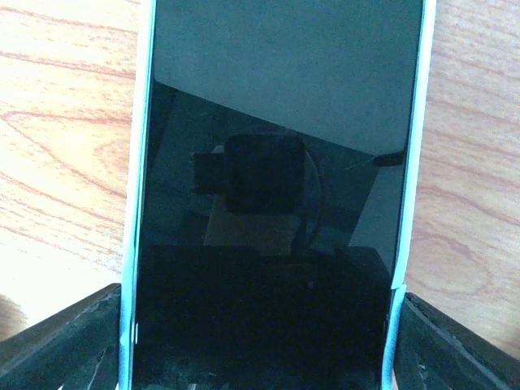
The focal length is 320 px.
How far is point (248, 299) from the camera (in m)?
0.091
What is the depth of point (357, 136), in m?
0.091
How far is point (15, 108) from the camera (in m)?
0.093
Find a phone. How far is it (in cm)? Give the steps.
Position in the image: (279, 111)
Edge pixels: (128, 184), (414, 204)
Size in the image = sqrt((414 - 128)^2 + (204 - 184)^2) = 287 px
Physical size ≈ 8.3 cm
Depth = focal length * physical size / size in the image = 320 * 8.3 / 287 = 9.3 cm
